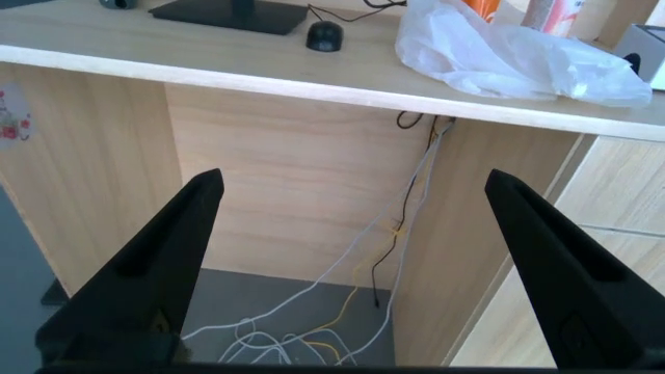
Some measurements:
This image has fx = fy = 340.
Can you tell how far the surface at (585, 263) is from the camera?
3.4 inches

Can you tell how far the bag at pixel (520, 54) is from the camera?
13.3 inches

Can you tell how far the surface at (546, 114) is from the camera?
13.7 inches

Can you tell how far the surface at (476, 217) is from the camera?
23.9 inches

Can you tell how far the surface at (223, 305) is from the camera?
43.8 inches

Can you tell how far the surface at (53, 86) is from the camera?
20.3 inches

